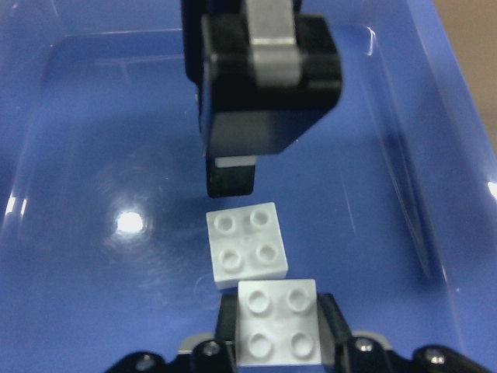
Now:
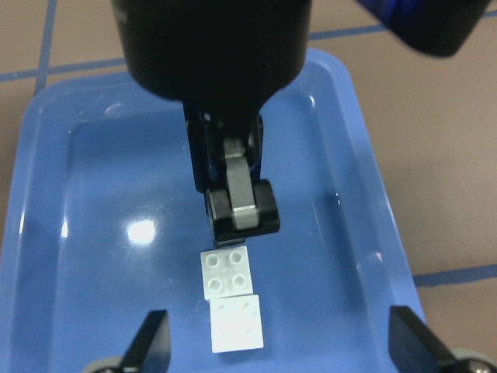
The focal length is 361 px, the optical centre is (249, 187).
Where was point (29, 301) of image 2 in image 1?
out of view
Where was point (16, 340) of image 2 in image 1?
out of view
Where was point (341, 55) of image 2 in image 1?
out of view
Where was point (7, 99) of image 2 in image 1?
out of view
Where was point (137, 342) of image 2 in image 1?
on the gripper
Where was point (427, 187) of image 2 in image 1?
out of view
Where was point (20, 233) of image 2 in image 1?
out of view
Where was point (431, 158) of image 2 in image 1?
out of view
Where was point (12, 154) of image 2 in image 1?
out of view
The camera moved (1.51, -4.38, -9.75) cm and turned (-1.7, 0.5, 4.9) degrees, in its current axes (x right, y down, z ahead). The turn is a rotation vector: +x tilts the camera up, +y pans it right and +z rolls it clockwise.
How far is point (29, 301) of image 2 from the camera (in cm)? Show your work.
Match in image 1: out of view, so can't triangulate
Estimated depth: about 24.9 cm
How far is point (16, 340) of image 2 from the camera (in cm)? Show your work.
Match in image 1: out of view, so can't triangulate
Estimated depth: about 23.5 cm
